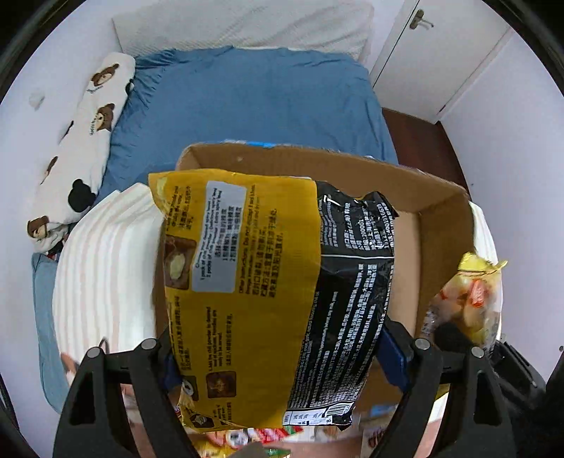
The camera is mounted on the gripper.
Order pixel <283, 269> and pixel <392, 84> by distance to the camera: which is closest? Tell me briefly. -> Pretty sure it's pixel <283, 269>.
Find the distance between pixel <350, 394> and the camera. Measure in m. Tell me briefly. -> 0.084 m.
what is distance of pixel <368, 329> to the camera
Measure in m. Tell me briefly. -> It's about 0.078 m away.
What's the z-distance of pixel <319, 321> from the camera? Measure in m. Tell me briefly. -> That's 0.074 m.
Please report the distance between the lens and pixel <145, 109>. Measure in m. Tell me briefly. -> 0.627 m, roughly.
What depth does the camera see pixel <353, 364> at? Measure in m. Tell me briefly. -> Maybe 0.080 m.
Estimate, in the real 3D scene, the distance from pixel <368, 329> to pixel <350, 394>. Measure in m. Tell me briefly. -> Just about 0.041 m.
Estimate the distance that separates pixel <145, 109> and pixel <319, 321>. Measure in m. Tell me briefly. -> Just about 0.978 m.
